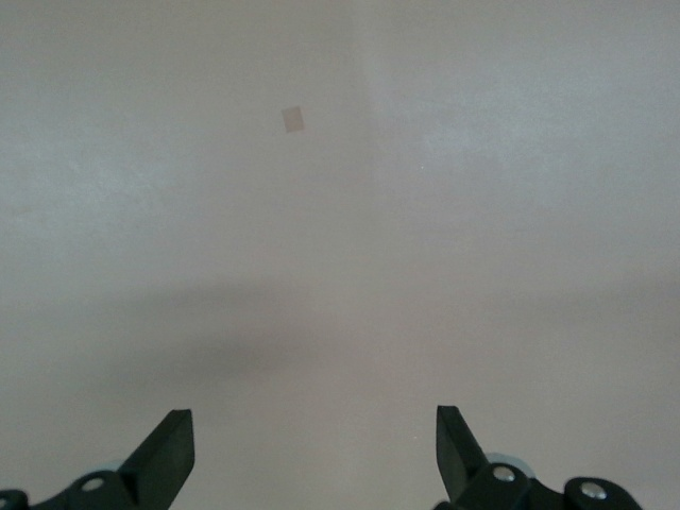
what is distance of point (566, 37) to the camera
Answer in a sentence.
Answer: Relative to the camera, point (566, 37) sits at a depth of 51.4 cm.
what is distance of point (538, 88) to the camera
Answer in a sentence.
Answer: Relative to the camera, point (538, 88) sits at a depth of 52.3 cm.
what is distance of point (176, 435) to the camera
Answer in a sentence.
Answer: Relative to the camera, point (176, 435) sits at a depth of 13.6 cm.
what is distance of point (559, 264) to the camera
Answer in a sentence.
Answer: Relative to the camera, point (559, 264) sits at a depth of 55.6 cm.
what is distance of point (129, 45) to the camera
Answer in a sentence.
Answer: Relative to the camera, point (129, 45) sits at a depth of 51.9 cm.
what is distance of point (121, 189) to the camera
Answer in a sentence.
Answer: Relative to the camera, point (121, 189) sits at a depth of 54.5 cm.
